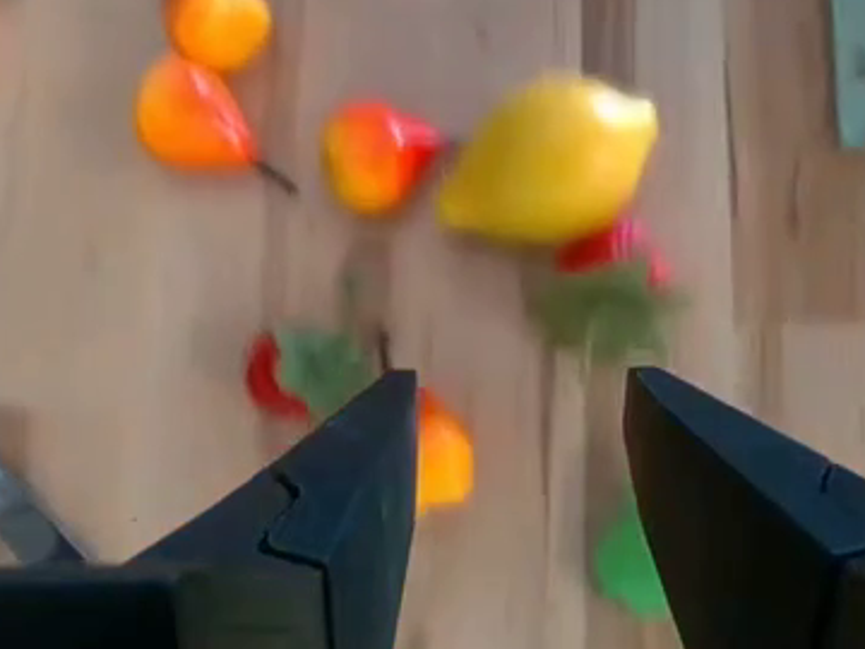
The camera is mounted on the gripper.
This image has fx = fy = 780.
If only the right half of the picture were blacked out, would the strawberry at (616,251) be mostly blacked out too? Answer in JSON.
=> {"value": "yes"}
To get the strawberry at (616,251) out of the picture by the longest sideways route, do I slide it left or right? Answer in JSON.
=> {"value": "left"}
